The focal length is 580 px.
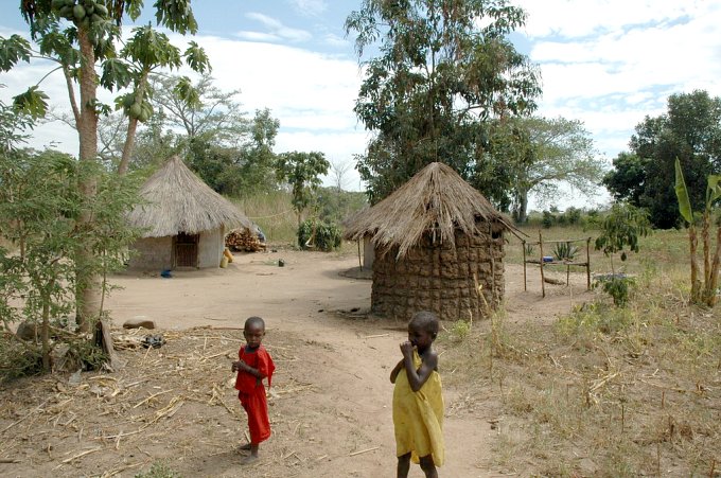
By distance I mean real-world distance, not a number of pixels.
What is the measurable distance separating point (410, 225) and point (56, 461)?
576 cm

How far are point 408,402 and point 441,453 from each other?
0.32m

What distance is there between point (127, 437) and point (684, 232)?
21.7 m

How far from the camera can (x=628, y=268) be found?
51.2 ft

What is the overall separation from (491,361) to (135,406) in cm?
340

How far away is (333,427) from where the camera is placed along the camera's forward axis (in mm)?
4555

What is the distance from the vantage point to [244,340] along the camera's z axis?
667 cm

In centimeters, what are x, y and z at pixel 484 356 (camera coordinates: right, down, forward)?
(137, 131, 639)

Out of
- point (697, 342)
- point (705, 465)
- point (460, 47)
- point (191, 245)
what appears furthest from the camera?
point (191, 245)

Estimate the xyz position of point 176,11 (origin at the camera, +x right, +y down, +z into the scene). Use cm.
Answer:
(-187, -232, 585)

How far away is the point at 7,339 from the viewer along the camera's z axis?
5.55 m

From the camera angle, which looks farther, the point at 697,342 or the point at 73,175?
the point at 697,342

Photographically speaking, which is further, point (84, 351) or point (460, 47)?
point (460, 47)

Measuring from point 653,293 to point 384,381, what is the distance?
19.0 ft

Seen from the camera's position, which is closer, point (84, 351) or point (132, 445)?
point (132, 445)

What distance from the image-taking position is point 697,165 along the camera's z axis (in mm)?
23031

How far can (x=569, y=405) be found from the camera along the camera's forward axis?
483cm

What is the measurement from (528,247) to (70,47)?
17.1m

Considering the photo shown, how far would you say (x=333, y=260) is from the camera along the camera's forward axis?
1995 cm

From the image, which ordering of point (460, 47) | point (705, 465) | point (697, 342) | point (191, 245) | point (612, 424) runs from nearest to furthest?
1. point (705, 465)
2. point (612, 424)
3. point (697, 342)
4. point (460, 47)
5. point (191, 245)

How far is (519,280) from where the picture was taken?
14281mm

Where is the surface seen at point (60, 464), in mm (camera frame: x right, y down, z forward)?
(-2032, 1532, 3906)

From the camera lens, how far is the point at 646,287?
9836mm
